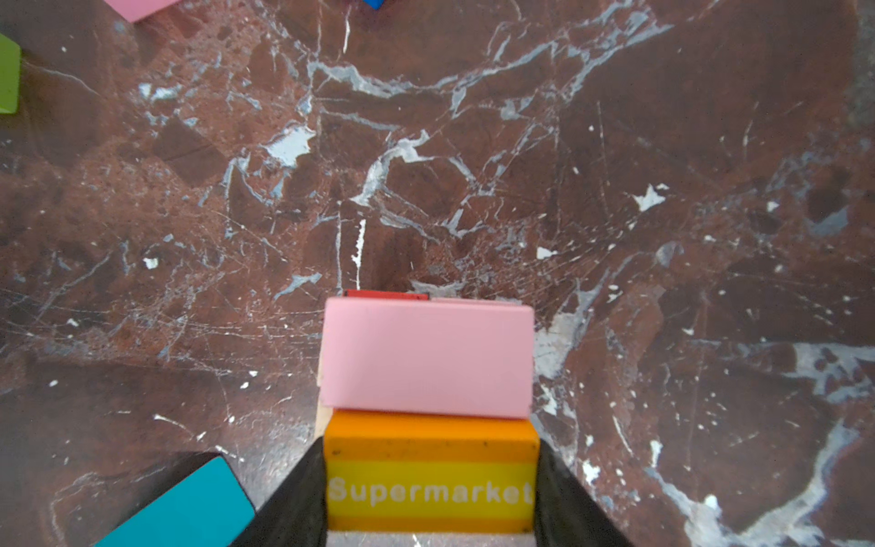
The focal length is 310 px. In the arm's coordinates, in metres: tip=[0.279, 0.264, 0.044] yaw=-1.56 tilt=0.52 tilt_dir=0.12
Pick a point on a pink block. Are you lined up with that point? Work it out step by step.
Pink block: pixel (439, 356)
Spot straight below the gripper: (423, 451)
Error right in the image ≈ 0.005 m
Error up in the image ≈ 0.028 m
Image right, in the arm's axes = (cos(yaw), sin(yaw)) = (cos(-1.56), sin(-1.56)) = (0.011, -1.000)
Image up, in the arm's axes = (-sin(yaw), cos(yaw)) = (1.000, 0.011)
Move = error right × image right + error up × image up = 0.005 × (0.011, -1.000) + 0.028 × (1.000, 0.011) = (0.028, -0.005) m
Goal = tip + move = (0.279, 0.264) + (0.028, -0.005) = (0.307, 0.259) m
Length of the move = √(0.028² + (-0.005)²) = 0.028 m
Lined up (within 0.02 m)? 0.028 ≥ 0.02, so no
